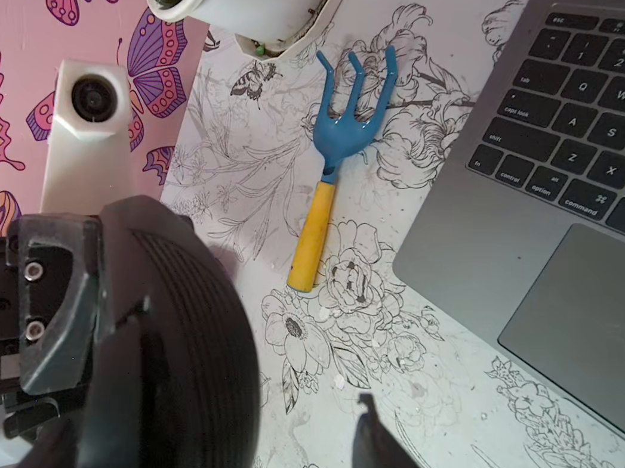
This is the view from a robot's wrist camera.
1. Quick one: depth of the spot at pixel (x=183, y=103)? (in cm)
65.5
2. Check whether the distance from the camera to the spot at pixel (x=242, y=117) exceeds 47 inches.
No.
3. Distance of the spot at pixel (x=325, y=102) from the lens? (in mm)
407
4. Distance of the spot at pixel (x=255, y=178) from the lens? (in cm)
47.8
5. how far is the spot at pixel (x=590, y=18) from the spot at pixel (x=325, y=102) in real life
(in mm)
196
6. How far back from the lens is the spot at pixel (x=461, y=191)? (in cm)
32.4
